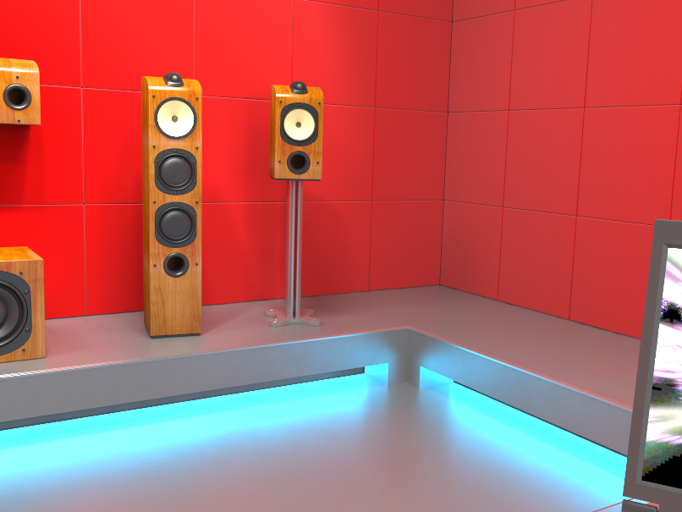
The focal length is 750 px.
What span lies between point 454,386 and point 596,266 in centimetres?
86

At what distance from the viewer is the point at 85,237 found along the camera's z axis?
132 inches

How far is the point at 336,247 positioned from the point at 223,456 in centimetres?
169

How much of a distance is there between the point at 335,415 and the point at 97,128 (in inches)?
63.5

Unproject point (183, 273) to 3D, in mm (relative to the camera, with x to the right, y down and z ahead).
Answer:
(-632, 71, 3032)

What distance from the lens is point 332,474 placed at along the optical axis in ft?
7.87

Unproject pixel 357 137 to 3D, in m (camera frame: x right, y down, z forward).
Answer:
(0.09, -0.63, 3.98)

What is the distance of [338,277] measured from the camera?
404 centimetres

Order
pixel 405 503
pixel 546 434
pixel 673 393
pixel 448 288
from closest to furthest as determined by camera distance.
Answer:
pixel 673 393, pixel 405 503, pixel 546 434, pixel 448 288

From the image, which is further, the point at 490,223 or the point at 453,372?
the point at 490,223

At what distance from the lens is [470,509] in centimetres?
218

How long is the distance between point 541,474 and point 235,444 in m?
1.04

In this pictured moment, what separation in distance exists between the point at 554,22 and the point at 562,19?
0.05 meters

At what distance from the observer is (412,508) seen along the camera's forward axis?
2.18m

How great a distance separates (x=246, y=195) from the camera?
12.1 feet

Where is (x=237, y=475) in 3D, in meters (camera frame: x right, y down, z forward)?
(-0.33, 0.69, 2.38)

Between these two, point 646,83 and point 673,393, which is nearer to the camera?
point 673,393

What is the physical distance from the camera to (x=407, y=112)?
162 inches

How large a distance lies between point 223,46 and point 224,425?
1.78 meters

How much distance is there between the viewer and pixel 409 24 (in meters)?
4.05

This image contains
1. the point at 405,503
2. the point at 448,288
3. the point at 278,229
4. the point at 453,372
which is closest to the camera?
the point at 405,503

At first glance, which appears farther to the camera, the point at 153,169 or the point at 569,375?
the point at 153,169

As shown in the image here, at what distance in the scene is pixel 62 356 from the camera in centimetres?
275
